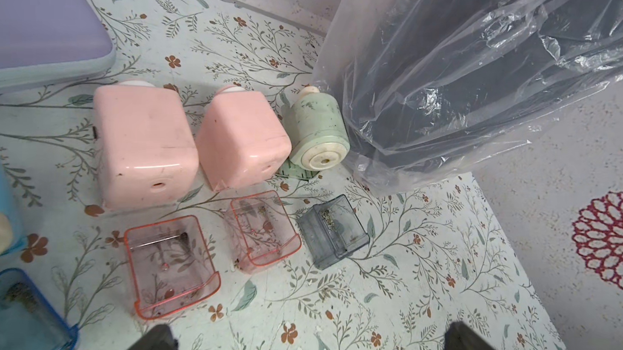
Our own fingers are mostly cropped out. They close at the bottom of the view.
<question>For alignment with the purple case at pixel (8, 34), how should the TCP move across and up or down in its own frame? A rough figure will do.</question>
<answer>21 cm left, then 8 cm up</answer>
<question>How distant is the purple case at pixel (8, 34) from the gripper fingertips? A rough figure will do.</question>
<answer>27 cm</answer>
